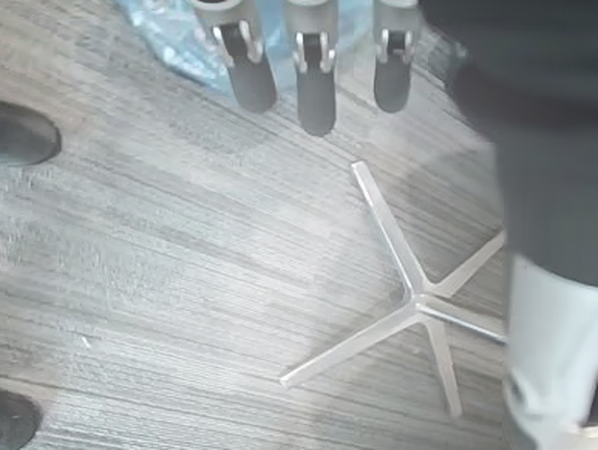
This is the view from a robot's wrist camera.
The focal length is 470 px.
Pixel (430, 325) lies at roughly 669 mm from the camera.
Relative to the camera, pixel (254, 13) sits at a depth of 143 mm.
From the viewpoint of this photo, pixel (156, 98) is 569 mm away.
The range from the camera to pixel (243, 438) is 646 mm.
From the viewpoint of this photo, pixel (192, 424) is 621 mm away.
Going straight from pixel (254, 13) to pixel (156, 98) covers 459 mm.
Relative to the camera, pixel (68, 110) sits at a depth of 544 mm.
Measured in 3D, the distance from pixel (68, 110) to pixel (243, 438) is 454 mm.
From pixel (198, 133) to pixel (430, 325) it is 415 mm.
